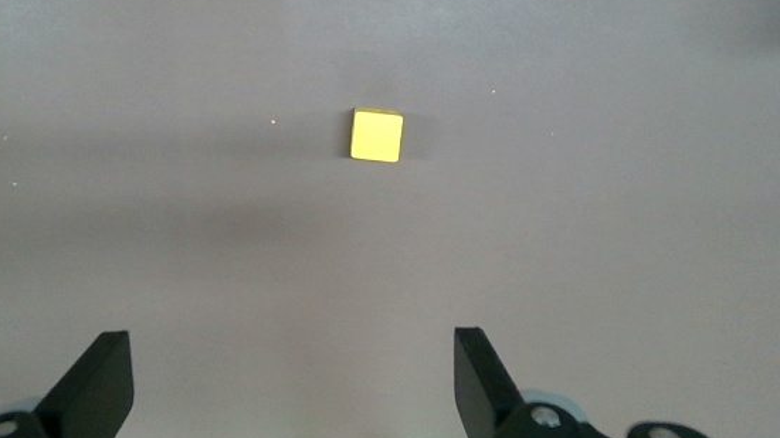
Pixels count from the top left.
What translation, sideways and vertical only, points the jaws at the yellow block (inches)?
2.5 inches right / 1.0 inches up.
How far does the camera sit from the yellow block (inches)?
~22.3 inches.
